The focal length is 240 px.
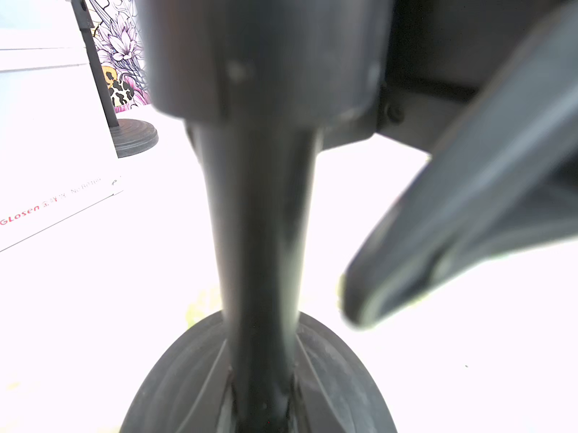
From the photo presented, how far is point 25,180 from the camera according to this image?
15.9 centimetres

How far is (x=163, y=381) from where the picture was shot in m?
0.111

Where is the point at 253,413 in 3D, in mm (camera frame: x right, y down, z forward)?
(-11, 53, 71)

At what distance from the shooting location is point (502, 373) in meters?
0.143

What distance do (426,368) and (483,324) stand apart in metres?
0.056

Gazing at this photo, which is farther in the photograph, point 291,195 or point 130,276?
point 130,276

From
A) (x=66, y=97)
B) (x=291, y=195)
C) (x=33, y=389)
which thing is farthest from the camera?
(x=66, y=97)

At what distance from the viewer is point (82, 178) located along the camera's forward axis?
0.638 ft

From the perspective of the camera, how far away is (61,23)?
152 millimetres

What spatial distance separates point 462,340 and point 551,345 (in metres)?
0.052

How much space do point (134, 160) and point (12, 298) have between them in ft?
0.648

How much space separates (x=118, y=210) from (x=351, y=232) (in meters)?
0.215

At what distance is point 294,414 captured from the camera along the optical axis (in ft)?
0.239

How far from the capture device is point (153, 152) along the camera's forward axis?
1.037 feet

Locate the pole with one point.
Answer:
[258,225]

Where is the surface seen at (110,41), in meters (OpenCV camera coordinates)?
(-0.343, -0.317, 0.425)

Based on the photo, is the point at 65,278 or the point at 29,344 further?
the point at 65,278

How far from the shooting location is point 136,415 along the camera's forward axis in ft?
0.334
